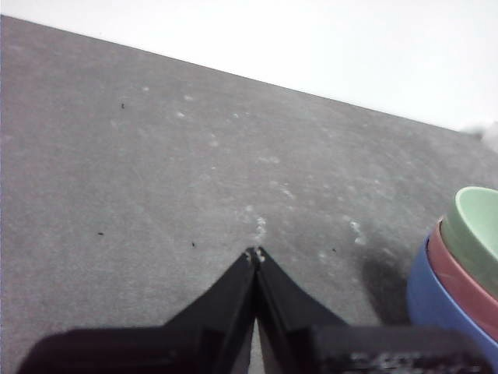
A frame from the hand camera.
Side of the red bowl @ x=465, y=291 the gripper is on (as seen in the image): left
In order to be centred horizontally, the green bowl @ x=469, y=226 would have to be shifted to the left.
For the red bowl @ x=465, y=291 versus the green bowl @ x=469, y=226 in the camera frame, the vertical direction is down.
